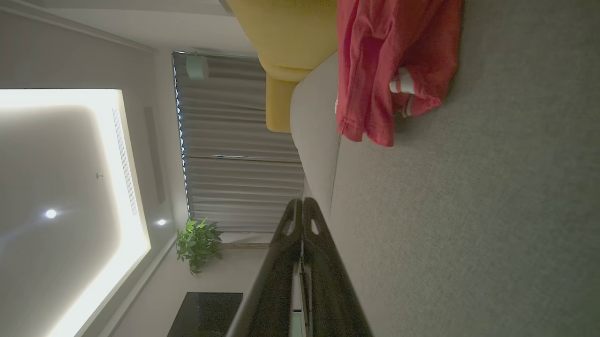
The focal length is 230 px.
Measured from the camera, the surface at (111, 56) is 8.0 ft away.
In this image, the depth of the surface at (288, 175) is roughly 13.3 ft.
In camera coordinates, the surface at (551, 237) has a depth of 0.4 ft.
